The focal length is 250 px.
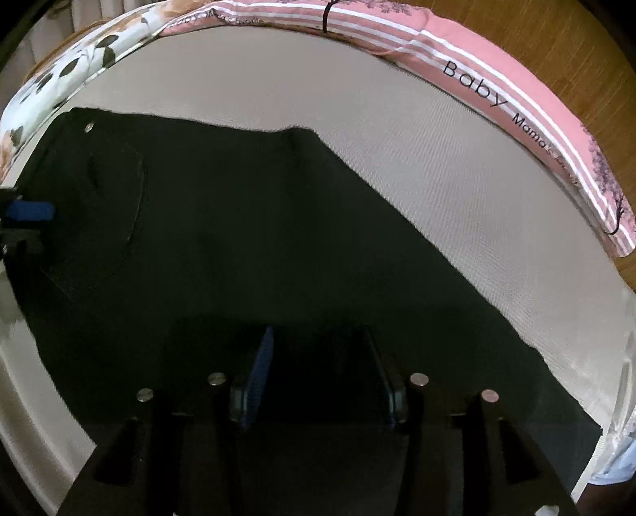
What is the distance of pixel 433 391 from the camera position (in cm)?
6.7

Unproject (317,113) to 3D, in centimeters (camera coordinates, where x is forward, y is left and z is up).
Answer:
(20.2, 0.0, 13.3)

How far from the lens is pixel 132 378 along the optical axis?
0.101 metres

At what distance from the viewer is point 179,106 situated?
0.195 meters

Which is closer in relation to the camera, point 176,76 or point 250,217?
point 250,217

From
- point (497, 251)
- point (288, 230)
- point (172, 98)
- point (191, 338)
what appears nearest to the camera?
point (191, 338)

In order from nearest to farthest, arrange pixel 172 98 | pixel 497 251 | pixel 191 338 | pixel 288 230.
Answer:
pixel 191 338 → pixel 288 230 → pixel 497 251 → pixel 172 98

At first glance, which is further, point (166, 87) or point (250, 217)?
point (166, 87)

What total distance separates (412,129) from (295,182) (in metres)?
0.150

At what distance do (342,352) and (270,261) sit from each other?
0.202 feet

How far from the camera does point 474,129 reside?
238 millimetres

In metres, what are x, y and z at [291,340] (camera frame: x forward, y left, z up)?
(0.120, 0.013, -0.041)

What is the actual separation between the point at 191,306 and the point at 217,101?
0.201 m

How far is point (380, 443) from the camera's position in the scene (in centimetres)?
9.8

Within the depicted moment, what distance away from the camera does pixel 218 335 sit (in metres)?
0.118

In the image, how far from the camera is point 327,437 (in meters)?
0.100

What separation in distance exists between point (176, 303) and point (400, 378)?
0.385ft

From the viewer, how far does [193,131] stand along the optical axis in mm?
169

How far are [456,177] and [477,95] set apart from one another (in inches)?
6.84

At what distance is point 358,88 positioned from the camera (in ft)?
0.754

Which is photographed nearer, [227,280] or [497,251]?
[227,280]

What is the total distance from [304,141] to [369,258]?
90 mm

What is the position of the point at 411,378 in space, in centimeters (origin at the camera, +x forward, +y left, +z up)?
(7.5, -3.3, -4.1)
